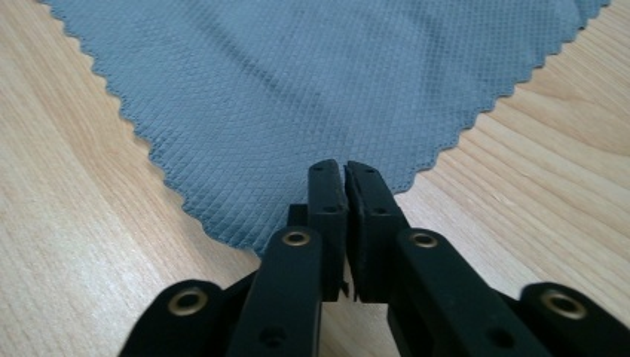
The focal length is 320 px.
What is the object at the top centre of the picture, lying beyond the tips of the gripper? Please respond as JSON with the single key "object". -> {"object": "blue cloth"}
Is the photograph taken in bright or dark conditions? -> Fairly bright conditions
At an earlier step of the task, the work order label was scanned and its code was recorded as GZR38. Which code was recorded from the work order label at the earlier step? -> GZR38
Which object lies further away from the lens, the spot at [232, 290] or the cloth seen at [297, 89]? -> The cloth seen at [297, 89].
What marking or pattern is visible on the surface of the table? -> The table surface displays a light wood-grain pattern.
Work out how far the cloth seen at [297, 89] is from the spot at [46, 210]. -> 0.098 m.
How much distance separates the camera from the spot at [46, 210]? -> 0.108 m.
